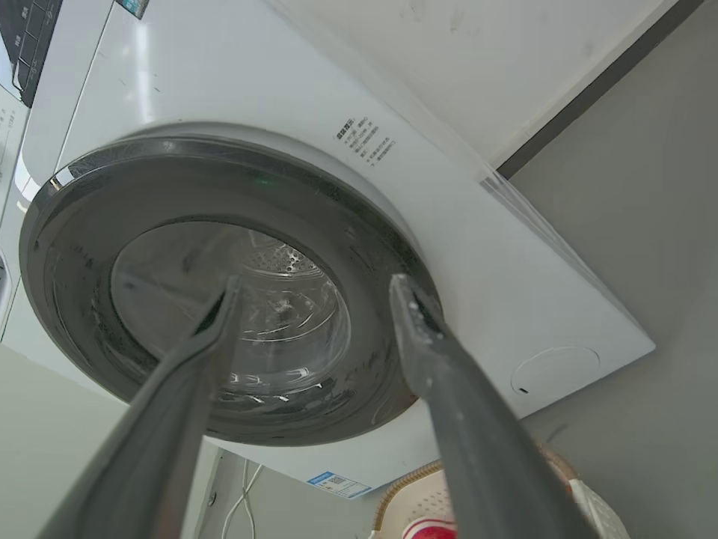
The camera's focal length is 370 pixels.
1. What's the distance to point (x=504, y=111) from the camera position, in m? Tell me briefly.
The image puts point (x=504, y=111) at a depth of 0.97 m.
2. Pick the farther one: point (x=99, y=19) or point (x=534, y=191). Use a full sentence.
In this photo, of point (x=99, y=19) and point (x=534, y=191), the more distant one is point (x=534, y=191).
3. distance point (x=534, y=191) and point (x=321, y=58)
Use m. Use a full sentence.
Taking depth into account, point (x=534, y=191) and point (x=321, y=58) are 0.79 m apart.
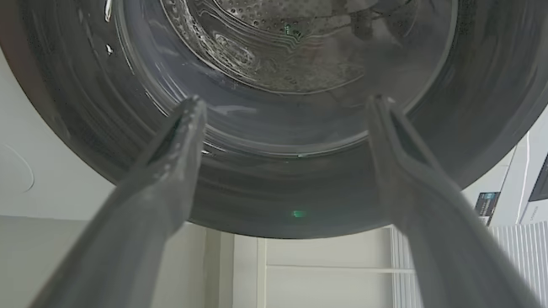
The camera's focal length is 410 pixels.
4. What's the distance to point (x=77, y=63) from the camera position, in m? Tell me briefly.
The image puts point (x=77, y=63) at a depth of 0.40 m.
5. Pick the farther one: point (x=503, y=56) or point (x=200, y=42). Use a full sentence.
In this photo, of point (x=503, y=56) and point (x=200, y=42), the more distant one is point (x=200, y=42).
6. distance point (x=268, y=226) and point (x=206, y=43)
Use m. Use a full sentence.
Taking depth into account, point (x=268, y=226) and point (x=206, y=43) are 0.22 m apart.
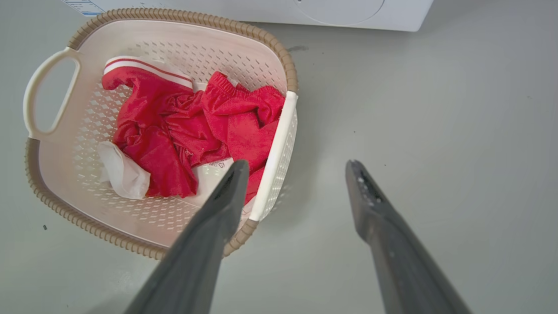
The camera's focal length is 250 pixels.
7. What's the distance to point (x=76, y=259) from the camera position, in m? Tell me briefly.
The image puts point (x=76, y=259) at a depth of 0.44 m.
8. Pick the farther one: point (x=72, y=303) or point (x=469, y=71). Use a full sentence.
In this photo, of point (x=72, y=303) and point (x=469, y=71), the more distant one is point (x=72, y=303).
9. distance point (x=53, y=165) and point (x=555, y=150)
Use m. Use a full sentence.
Taking depth into account, point (x=53, y=165) and point (x=555, y=150) are 0.69 m apart.
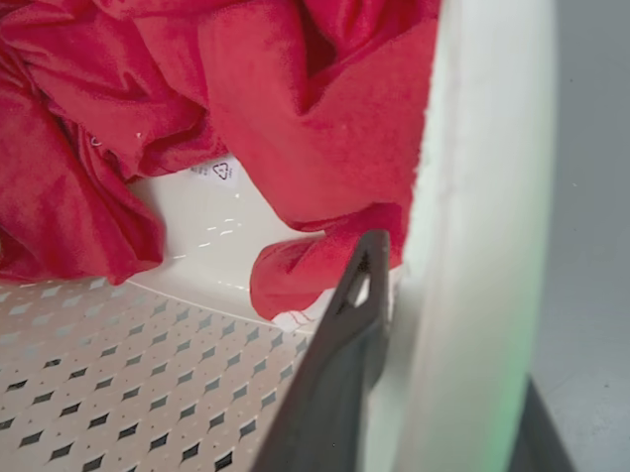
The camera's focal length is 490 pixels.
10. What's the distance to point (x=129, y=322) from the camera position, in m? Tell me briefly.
The image puts point (x=129, y=322) at a depth of 0.26 m.
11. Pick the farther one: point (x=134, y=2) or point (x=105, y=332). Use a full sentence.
In this photo, of point (x=134, y=2) and point (x=105, y=332), the more distant one is point (x=105, y=332).
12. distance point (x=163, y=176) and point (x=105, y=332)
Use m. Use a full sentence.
Taking depth into account, point (x=163, y=176) and point (x=105, y=332) are 0.08 m apart.
